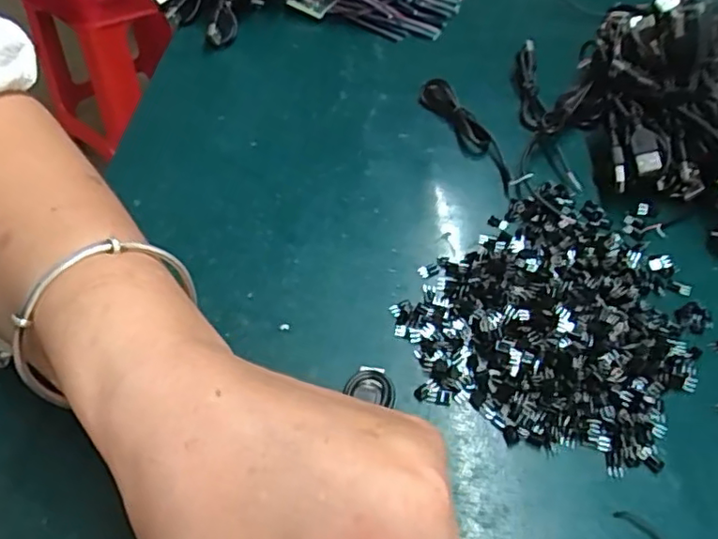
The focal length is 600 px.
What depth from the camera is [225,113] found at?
16.92 inches

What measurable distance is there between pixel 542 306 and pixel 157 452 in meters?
0.21

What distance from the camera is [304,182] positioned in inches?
15.13

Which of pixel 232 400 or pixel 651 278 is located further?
pixel 651 278

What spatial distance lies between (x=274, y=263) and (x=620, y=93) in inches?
10.36

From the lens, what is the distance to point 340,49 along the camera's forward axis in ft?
1.65

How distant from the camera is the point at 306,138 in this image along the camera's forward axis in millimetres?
413

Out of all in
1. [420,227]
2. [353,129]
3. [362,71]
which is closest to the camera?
[420,227]

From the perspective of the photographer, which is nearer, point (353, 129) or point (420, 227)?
point (420, 227)

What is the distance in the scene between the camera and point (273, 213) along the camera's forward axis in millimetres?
362

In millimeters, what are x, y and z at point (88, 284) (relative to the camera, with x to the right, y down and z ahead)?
(-84, 5, 186)

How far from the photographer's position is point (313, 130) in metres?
0.42

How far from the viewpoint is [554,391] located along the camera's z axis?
28.0cm

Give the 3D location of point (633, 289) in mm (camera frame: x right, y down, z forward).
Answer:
(149, 11, 325)

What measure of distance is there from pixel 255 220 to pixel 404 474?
0.775 feet

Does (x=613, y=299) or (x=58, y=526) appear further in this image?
(x=613, y=299)

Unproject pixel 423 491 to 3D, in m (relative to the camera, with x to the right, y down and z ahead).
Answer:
(0.016, 0.054, 0.145)

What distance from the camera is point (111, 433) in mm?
155

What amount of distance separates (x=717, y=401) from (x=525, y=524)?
0.12m

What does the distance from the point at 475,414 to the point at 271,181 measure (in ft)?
0.64

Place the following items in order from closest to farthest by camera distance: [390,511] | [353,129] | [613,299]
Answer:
1. [390,511]
2. [613,299]
3. [353,129]

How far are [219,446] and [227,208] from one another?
0.24 metres

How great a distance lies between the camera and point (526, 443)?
0.882 ft
